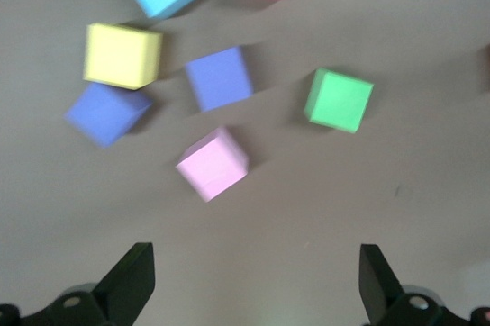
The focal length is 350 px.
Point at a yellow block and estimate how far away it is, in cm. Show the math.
Location: (122, 58)
Edges: (86, 52), (158, 61)
Size in pixels = √((158 − 86)² + (61 − 52)²) = 73 px
Real size ≈ 8.7 cm
Distance from the camera = focal length × real size ÷ size in pixels = 350 × 8.7 ÷ 73 = 41.7 cm
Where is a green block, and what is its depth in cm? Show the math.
Location: (339, 98)
Edges: (330, 126), (345, 75)
Size in pixels = √((345 − 330)² + (126 − 75)²) = 53 px
Real size ≈ 6.4 cm
Distance from the camera = focal length × real size ÷ size in pixels = 350 × 6.4 ÷ 53 = 42.3 cm
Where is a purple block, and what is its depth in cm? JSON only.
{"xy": [214, 163], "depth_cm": 43.5}
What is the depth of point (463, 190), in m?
0.53
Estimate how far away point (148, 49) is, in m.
0.41
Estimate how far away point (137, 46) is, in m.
0.39
